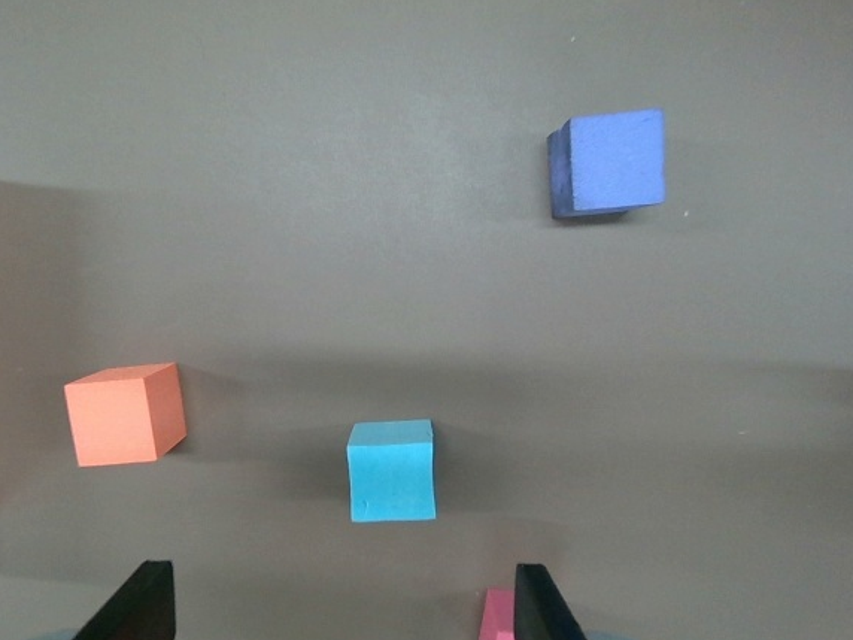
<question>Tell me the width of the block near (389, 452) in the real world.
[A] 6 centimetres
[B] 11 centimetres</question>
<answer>[A]</answer>
